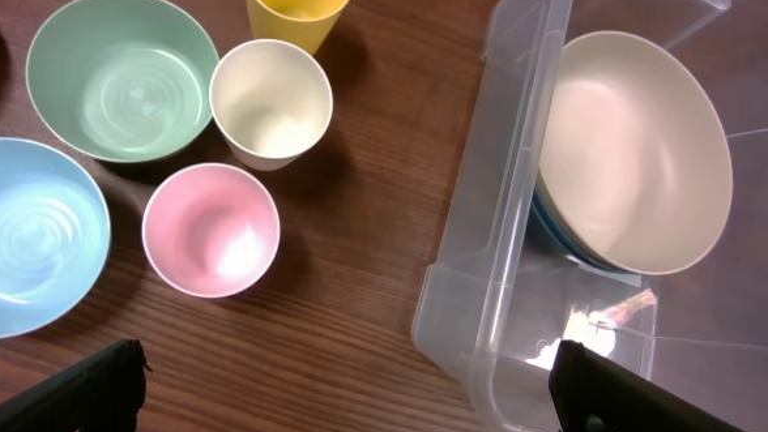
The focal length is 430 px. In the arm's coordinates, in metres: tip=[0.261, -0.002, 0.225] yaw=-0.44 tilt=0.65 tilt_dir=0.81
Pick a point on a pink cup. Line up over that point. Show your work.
Pink cup: pixel (210, 229)
Where the gripper would land: (274, 302)
Gap right in the image ≈ -0.050 m
Gap up in the image ≈ 0.054 m
Image right, in the arm's axes = (cos(yaw), sin(yaw)) = (cos(-0.44), sin(-0.44)) = (0.905, -0.426)
Image up, in the arm's axes = (-sin(yaw), cos(yaw)) = (0.426, 0.905)
Move = gap right × image right + gap up × image up = -0.050 × (0.905, -0.426) + 0.054 × (0.426, 0.905) = (-0.022, 0.070) m
Target = tip + move = (0.261, -0.002) + (-0.022, 0.070) = (0.239, 0.068) m
Length of the move = √((-0.022)² + 0.070²) = 0.073 m
Lined up before moving (within 0.02 m)? 0.073 ≥ 0.02, so no
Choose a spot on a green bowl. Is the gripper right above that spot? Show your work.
Green bowl: pixel (122, 77)
Where the gripper would land: (274, 302)
Gap right in the image ≈ -0.122 m
Gap up in the image ≈ 0.167 m
Image right, in the arm's axes = (cos(yaw), sin(yaw)) = (cos(-0.44), sin(-0.44)) = (0.905, -0.426)
Image up, in the arm's axes = (-sin(yaw), cos(yaw)) = (0.426, 0.905)
Move = gap right × image right + gap up × image up = -0.122 × (0.905, -0.426) + 0.167 × (0.426, 0.905) = (-0.039, 0.203) m
Target = tip + move = (0.261, -0.002) + (-0.039, 0.203) = (0.222, 0.201) m
Length of the move = √((-0.039)² + 0.203²) = 0.207 m
Lined up (within 0.02 m)? 0.207 ≥ 0.02, so no
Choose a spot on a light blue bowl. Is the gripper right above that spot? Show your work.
Light blue bowl: pixel (12, 238)
Where the gripper would land: (274, 302)
Gap right in the image ≈ -0.180 m
Gap up in the image ≈ 0.042 m
Image right, in the arm's axes = (cos(yaw), sin(yaw)) = (cos(-0.44), sin(-0.44)) = (0.905, -0.426)
Image up, in the arm's axes = (-sin(yaw), cos(yaw)) = (0.426, 0.905)
Move = gap right × image right + gap up × image up = -0.180 × (0.905, -0.426) + 0.042 × (0.426, 0.905) = (-0.145, 0.115) m
Target = tip + move = (0.261, -0.002) + (-0.145, 0.115) = (0.116, 0.113) m
Length of the move = √((-0.145)² + 0.115²) = 0.185 m
Lined up (within 0.02 m)? 0.185 ≥ 0.02, so no
